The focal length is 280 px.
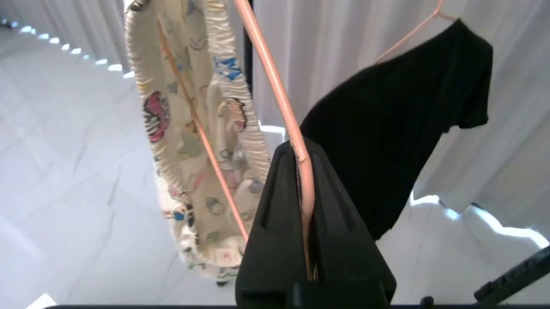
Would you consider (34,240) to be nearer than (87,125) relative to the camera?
Yes

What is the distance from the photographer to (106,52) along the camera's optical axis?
83.38 inches

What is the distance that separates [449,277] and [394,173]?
0.85 meters

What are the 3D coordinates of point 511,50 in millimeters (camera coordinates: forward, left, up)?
(843, -738, 322)

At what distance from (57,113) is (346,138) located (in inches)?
76.68

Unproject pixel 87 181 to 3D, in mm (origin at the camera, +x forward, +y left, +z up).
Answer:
(1371, 930, -136)

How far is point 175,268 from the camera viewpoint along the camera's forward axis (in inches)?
44.45

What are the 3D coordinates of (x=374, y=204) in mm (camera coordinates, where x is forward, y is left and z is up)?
(655, -239, -119)

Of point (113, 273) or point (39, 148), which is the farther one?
point (39, 148)

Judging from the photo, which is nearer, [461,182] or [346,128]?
[346,128]

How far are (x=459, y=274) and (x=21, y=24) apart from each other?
3.76m

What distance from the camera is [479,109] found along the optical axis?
538mm

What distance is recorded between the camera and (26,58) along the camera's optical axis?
2.15m

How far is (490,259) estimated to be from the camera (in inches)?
46.77

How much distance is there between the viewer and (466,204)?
126.5 cm

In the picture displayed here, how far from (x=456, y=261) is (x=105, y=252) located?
1483 mm

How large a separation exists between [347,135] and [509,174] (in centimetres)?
97.8

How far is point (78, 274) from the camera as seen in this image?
1049 millimetres

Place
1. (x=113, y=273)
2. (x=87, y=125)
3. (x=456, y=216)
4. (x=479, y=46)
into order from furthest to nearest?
1. (x=87, y=125)
2. (x=456, y=216)
3. (x=113, y=273)
4. (x=479, y=46)

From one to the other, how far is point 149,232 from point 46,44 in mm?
2204

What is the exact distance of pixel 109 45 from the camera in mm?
2037

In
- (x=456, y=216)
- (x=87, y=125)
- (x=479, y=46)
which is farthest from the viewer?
(x=87, y=125)

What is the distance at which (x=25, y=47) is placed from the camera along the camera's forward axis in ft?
7.41
